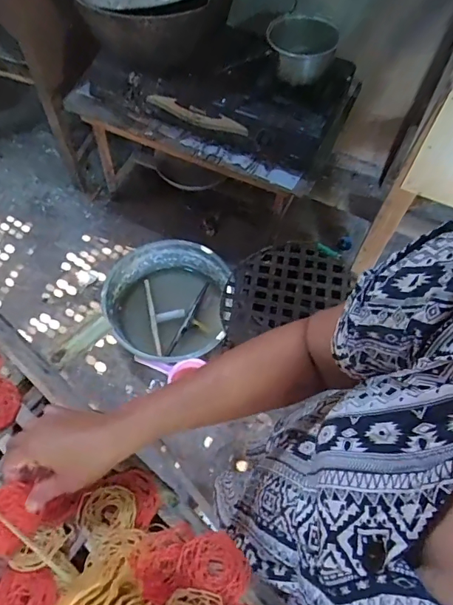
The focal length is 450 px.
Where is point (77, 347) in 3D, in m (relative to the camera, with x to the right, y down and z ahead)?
(-0.190, 0.058, 0.581)

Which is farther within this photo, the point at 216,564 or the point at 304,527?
the point at 216,564

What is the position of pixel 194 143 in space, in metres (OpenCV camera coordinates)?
(-0.092, -0.459, 1.321)

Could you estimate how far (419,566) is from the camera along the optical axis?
294 millimetres

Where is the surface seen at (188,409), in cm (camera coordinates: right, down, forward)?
(-3.8, 10.6, 44.9)

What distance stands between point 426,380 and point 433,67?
1426mm

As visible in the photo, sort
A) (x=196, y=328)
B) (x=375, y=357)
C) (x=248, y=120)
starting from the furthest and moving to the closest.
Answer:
(x=196, y=328) > (x=248, y=120) > (x=375, y=357)

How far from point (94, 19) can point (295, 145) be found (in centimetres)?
60.0

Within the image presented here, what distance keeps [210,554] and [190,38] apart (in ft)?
3.71

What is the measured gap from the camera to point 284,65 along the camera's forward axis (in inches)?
47.20

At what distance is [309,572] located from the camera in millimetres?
351

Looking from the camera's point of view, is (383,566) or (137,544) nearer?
(383,566)

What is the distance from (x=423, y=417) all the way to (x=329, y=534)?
0.376 ft

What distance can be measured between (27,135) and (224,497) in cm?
192.2

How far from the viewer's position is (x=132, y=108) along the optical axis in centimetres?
136.6

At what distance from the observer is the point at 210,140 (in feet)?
4.29

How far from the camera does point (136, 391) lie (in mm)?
1478

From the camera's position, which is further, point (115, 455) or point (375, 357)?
point (115, 455)

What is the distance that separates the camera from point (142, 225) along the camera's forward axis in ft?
5.89

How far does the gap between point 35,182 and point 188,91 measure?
2.766 ft

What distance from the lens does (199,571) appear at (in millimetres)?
443

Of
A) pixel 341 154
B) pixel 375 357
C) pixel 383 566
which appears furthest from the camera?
pixel 341 154

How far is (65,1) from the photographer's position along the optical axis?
1.20m
